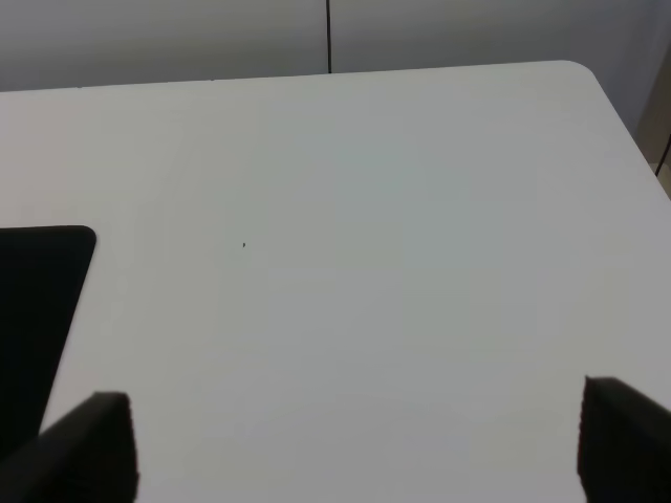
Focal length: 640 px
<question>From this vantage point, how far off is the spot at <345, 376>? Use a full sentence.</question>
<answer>The z-distance from the camera to the spot at <345, 376> is 428 mm.</answer>
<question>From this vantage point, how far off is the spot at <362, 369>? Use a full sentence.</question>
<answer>The z-distance from the camera to the spot at <362, 369> is 432 mm.</answer>
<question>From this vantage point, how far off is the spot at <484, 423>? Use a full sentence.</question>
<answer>The z-distance from the camera to the spot at <484, 423> is 407 mm.</answer>
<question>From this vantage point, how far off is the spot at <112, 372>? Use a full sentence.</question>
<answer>The z-distance from the camera to the spot at <112, 372> is 430 mm.</answer>
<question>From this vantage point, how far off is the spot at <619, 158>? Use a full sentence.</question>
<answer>The z-distance from the camera to the spot at <619, 158> is 574 mm.</answer>
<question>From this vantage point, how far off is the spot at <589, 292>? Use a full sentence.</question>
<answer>The z-distance from the camera to the spot at <589, 292> is 476 mm.</answer>
